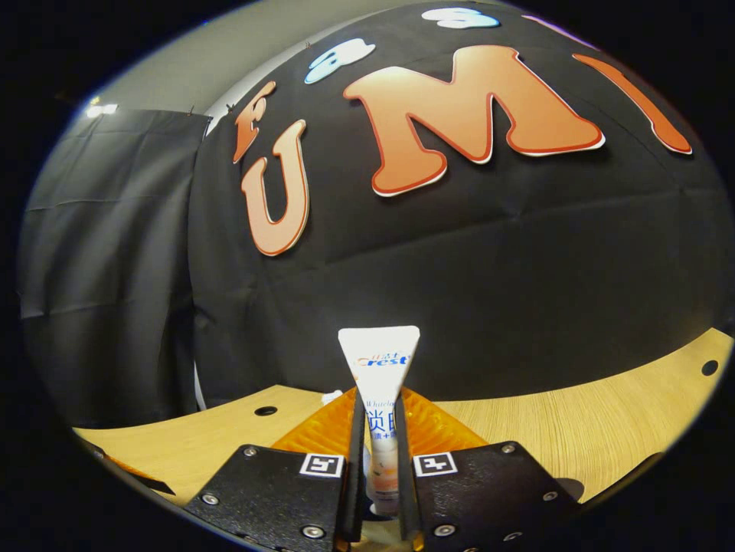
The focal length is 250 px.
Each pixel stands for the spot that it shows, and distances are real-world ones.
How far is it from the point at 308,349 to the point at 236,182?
617 mm

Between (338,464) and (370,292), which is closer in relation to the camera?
(338,464)

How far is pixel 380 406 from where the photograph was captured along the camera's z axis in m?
0.112

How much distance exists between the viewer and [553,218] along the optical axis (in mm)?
223

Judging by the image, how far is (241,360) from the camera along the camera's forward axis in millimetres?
614

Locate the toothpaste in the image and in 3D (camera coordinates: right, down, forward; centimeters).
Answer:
(378,368), at (0.6, 6.4, 14.2)

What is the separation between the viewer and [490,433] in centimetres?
21.0

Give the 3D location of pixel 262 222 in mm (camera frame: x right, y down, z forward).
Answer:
(-254, -146, 544)

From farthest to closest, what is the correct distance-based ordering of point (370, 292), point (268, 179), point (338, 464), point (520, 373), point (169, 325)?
1. point (169, 325)
2. point (268, 179)
3. point (370, 292)
4. point (520, 373)
5. point (338, 464)

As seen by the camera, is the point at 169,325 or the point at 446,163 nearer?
the point at 446,163

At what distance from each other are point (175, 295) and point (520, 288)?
90.8cm

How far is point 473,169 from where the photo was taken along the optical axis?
270 millimetres

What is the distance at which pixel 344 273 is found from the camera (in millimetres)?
406

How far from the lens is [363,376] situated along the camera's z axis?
13.7cm

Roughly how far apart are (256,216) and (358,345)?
53.5 centimetres

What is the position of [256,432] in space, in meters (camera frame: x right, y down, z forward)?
(-0.187, 0.290, 0.297)

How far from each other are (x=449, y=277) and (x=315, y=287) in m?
0.247

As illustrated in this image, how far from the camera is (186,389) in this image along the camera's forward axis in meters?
0.602
